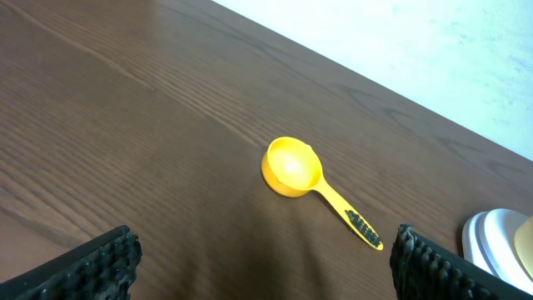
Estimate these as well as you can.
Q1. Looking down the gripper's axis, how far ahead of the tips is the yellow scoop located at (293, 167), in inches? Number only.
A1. 7.5

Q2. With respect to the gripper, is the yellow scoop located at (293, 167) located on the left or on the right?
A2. right

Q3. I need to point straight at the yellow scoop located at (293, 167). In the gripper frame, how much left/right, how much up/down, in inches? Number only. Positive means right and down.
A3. (1.1, 3.1)

